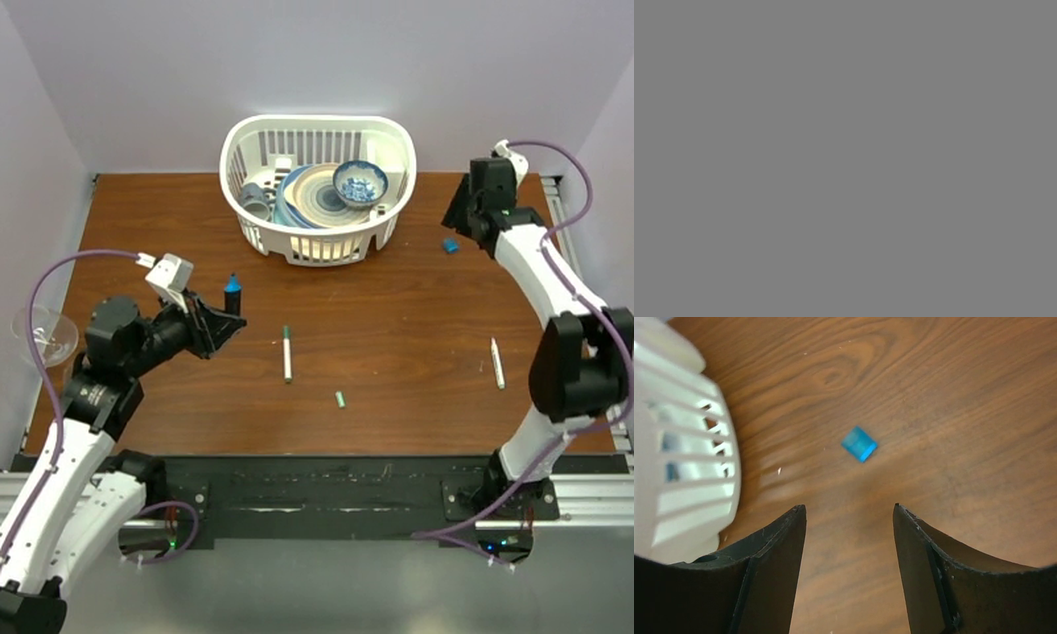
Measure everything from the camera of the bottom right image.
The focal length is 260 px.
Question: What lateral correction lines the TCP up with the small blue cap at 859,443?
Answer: Close to 10 mm right.

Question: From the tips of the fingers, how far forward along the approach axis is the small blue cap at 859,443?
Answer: 116 mm or so.

